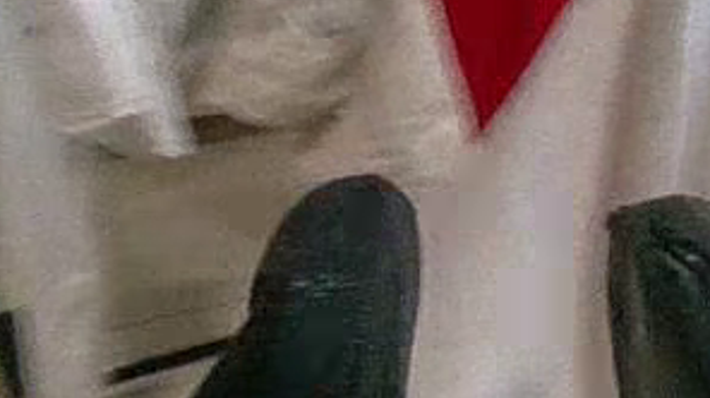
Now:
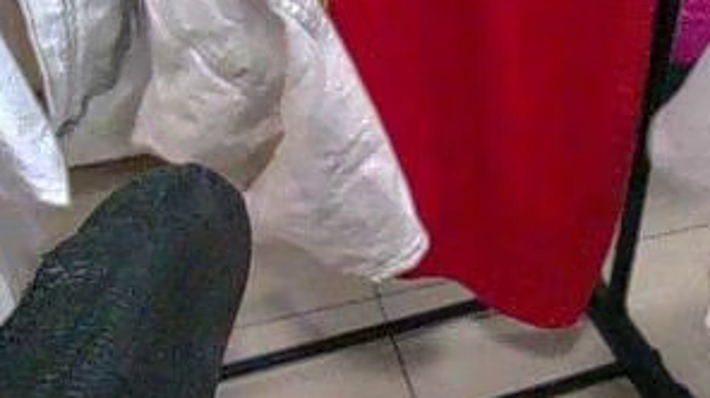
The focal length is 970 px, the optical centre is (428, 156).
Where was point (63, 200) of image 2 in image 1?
[180, 152]
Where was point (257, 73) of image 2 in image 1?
[348, 32]
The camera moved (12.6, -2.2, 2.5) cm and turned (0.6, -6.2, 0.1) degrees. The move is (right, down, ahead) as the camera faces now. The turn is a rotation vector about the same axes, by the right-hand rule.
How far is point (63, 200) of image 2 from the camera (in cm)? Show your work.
Match in image 1: (180, 152)
Lens distortion: small
Without the rotation = (180, 152) rotated by (-0.6, 6.2, -0.1) degrees = (289, 162)
Parallax in x = 289 - 63 = 226 px
Pixels from centre = 289 - 428 = -139 px
Depth = (focal length * move right - pixels from centre * move ahead) / parallax = (970 * 12.6 - (-139) * 2.5) / 226 = (12222 - (-347.5)) / 226 = 12569.5 / 226 = 55.6 cm
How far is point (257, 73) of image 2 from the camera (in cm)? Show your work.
Match in image 1: (348, 32)
Lens distortion: small
Without the rotation = (348, 32) rotated by (-0.6, 6.2, -0.1) degrees = (453, 43)
Parallax in x = 453 - 257 = 196 px
Pixels from centre = 453 - 428 = 25 px
Depth = (focal length * move right - pixels from centre * move ahead) / parallax = (970 * 12.6 - 25 * 2.5) / 196 = (12222 - 62.5) / 196 = 12159.5 / 196 = 62.0 cm
